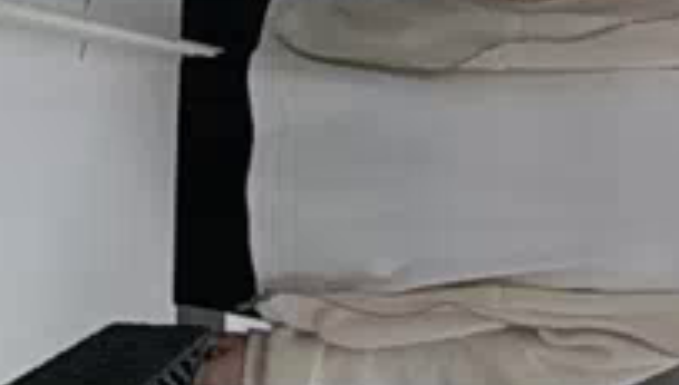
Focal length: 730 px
distance camera the spot at <209, 85>
Options: 46.6 cm | 132.8 cm | 78.6 cm
78.6 cm
How far into the scene is the spot at <483, 135>, counting from the camera?
Options: 72.8 cm | 127.8 cm
72.8 cm
What is the depth value of the spot at <265, 202>?
Options: 39.2 cm | 77.7 cm | 154.0 cm | 19.8 cm
77.7 cm
The spot at <620, 299> — depth?
Options: 75.3 cm | 152.2 cm | 37.3 cm | 307.6 cm
75.3 cm
